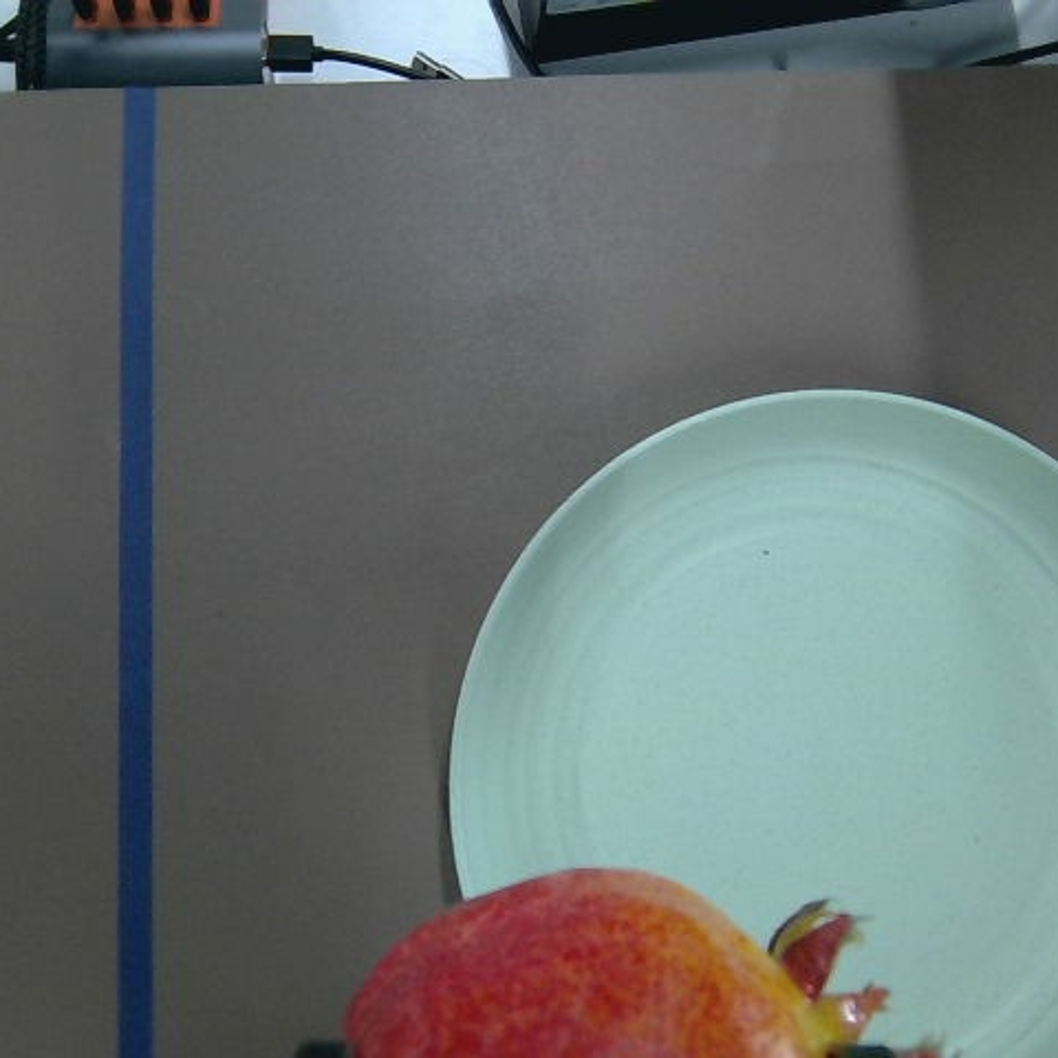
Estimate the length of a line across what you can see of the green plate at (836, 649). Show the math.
True size ~ 15.8 cm
Edge pixels: (805, 900), (974, 420)
Size in the image = sqrt((974 - 805)**2 + (900 - 420)**2) = 509 px
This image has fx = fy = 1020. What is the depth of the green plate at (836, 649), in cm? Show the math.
Distance = focal length * true size / size in the image = 1020 * 15.8 / 509 = 31.7 cm
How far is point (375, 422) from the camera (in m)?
0.328
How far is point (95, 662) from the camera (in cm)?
31.3
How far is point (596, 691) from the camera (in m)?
0.316
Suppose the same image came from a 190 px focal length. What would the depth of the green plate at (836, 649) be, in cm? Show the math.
Distance = focal length * true size / size in the image = 190 * 15.8 / 509 = 5.9 cm
